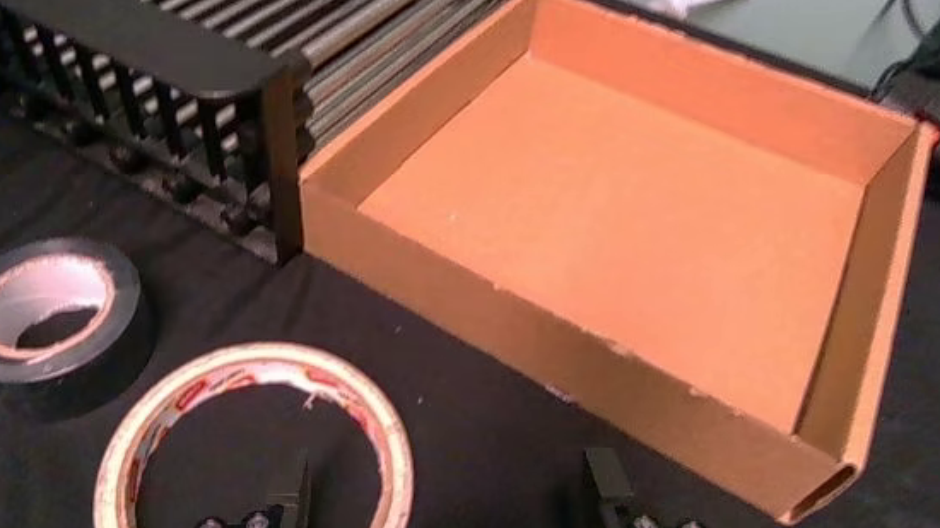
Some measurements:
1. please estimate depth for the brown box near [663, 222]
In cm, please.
30 cm
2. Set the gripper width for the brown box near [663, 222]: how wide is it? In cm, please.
20 cm
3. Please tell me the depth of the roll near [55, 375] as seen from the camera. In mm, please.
201 mm
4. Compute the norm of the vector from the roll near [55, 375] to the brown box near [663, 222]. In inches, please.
10 in
